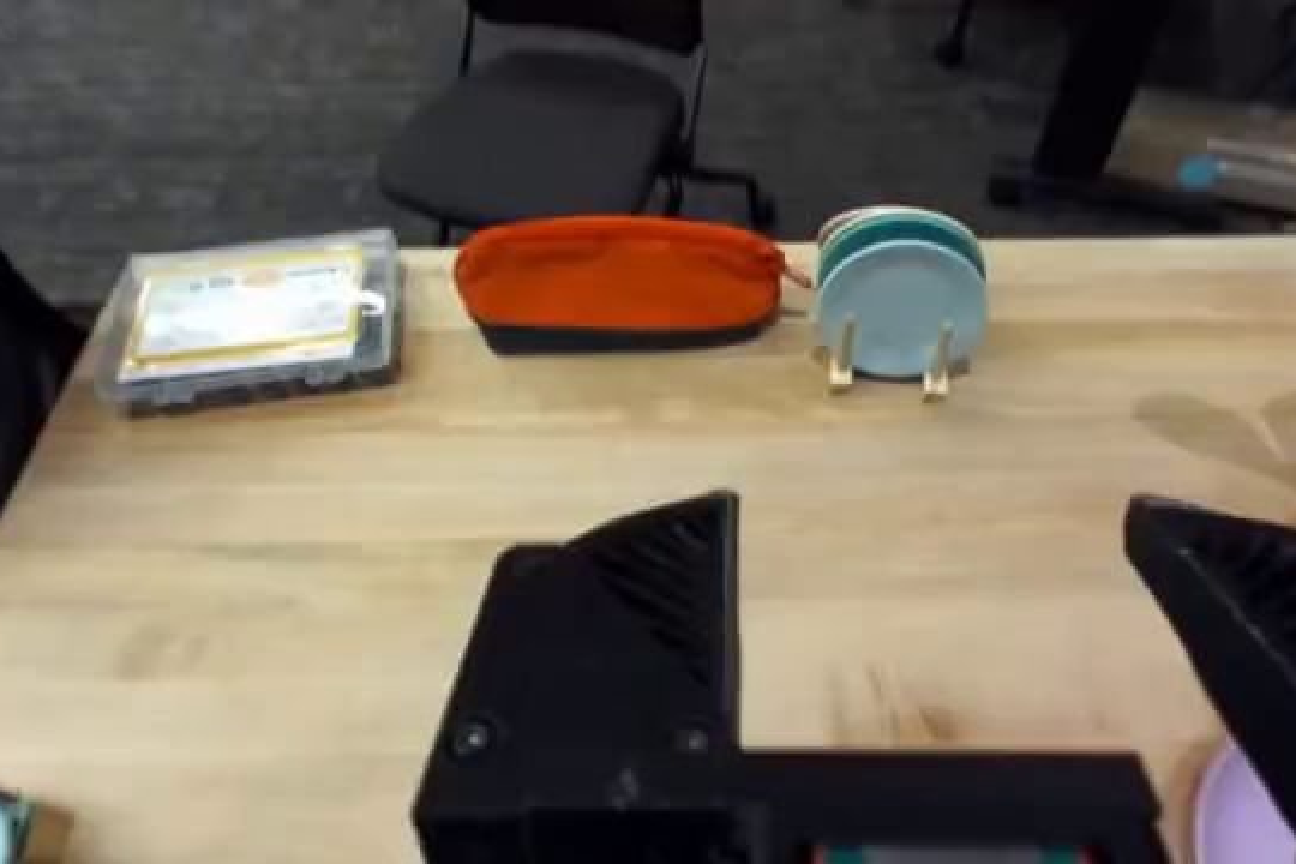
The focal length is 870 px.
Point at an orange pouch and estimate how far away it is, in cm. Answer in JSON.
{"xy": [622, 277], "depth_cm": 61.5}
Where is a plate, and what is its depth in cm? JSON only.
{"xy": [1232, 817], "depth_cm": 48.0}
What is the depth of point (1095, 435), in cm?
61.7
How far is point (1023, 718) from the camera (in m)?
0.51
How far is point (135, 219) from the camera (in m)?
1.93
